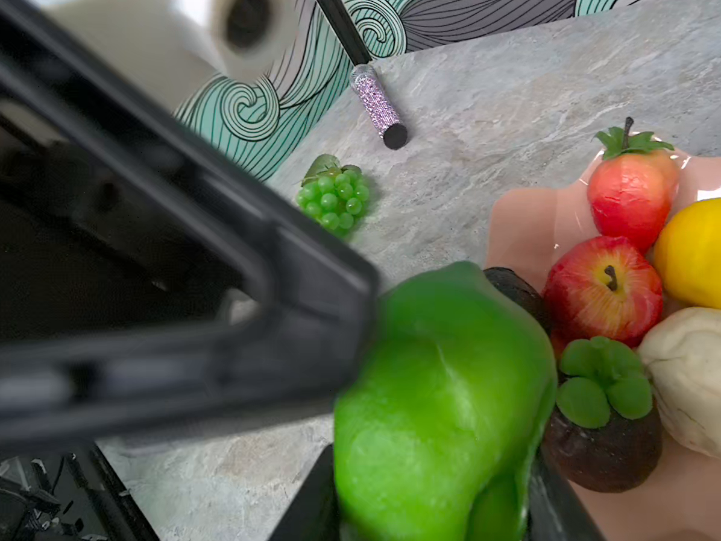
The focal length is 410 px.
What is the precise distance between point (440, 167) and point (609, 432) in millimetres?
355

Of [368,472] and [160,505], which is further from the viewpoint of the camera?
[160,505]

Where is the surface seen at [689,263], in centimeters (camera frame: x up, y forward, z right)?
(0.3, 19.2, 17.7)

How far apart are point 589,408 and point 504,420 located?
0.405 feet

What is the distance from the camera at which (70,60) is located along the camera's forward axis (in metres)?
0.054

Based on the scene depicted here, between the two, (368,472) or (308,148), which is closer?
(368,472)

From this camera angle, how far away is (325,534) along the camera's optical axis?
0.078 meters

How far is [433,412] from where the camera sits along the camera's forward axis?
0.076m

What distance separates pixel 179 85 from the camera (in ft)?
0.433

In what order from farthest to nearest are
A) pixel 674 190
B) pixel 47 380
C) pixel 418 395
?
pixel 674 190 → pixel 418 395 → pixel 47 380

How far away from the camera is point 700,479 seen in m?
0.176

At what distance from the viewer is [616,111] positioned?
1.191ft

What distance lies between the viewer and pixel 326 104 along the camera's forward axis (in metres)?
0.833

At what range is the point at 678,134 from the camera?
308 millimetres

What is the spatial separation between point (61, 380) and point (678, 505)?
23.5cm

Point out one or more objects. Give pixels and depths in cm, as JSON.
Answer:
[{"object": "lime", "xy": [439, 427], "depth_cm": 7.5}]

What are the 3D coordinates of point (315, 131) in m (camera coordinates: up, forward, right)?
(0.235, 0.736, -0.073)

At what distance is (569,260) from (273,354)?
213 mm
